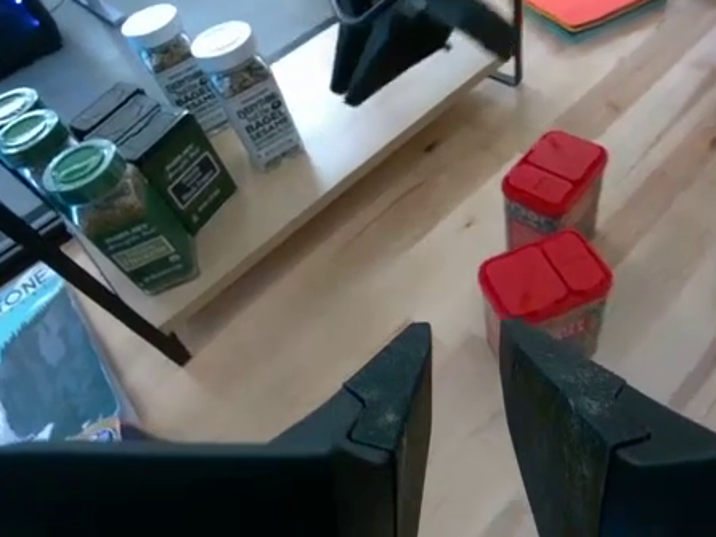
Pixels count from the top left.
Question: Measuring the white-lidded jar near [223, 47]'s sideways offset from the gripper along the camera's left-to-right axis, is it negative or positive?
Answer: negative

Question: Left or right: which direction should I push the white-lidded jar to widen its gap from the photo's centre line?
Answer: left

